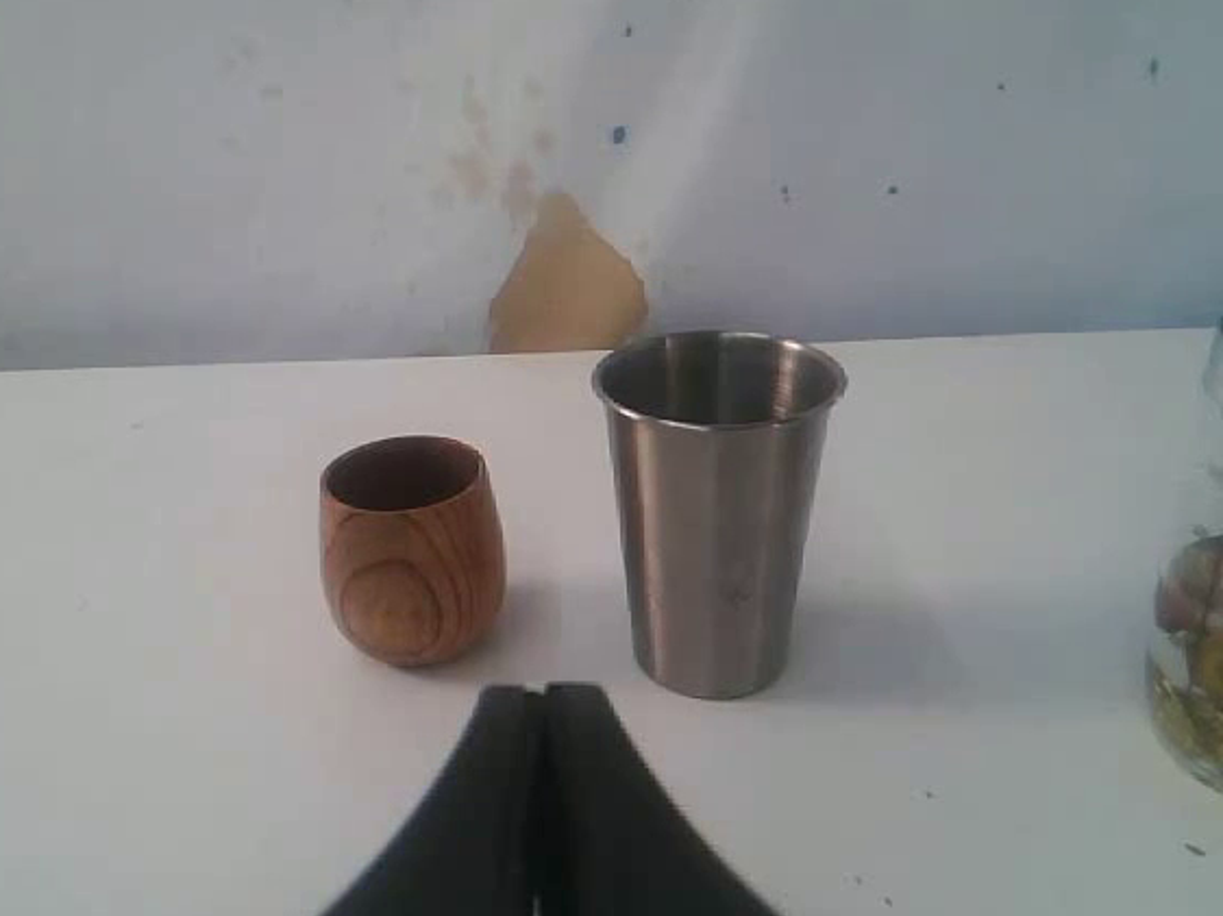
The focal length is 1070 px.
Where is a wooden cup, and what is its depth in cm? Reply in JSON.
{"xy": [408, 512], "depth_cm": 39.2}
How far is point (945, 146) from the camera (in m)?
0.673
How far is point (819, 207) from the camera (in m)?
0.692
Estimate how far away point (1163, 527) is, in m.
0.509
